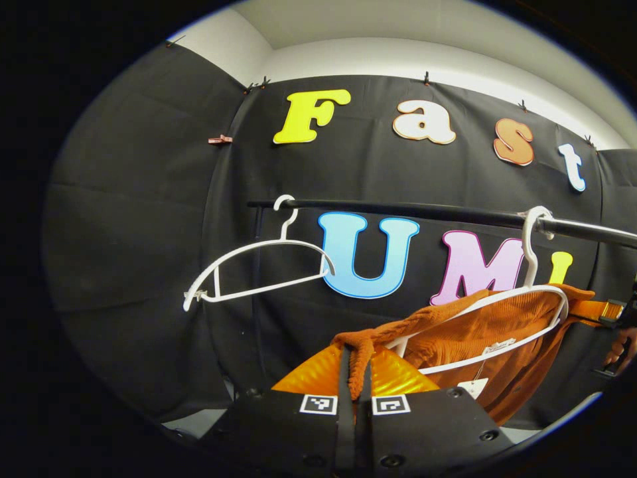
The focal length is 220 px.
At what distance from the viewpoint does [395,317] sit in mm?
666

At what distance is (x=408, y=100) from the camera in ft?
2.017

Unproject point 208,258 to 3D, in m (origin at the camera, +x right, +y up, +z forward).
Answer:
(-0.474, -0.089, 0.820)

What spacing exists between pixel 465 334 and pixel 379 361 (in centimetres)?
12.2

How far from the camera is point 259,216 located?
48.1 centimetres

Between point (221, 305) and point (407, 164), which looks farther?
point (221, 305)

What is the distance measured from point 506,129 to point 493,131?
2.87 inches

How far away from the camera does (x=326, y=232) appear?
0.713 m

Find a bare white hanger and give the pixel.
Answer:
(257, 269)

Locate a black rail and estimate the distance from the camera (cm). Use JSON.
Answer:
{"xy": [396, 211], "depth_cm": 22.6}

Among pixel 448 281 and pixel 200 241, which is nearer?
pixel 448 281

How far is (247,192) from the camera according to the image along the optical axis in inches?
32.01

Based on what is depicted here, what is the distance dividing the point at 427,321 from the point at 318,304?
660 millimetres

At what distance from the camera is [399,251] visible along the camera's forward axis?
650 millimetres

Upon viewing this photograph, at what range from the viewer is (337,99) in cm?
69.2

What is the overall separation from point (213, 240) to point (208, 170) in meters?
0.340

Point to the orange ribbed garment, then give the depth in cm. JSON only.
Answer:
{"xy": [482, 331], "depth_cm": 14.7}

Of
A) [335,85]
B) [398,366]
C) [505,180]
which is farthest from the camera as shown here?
[335,85]

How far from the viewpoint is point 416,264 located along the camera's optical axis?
0.636 meters

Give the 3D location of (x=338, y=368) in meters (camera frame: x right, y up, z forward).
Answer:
(0.007, -0.077, 0.093)
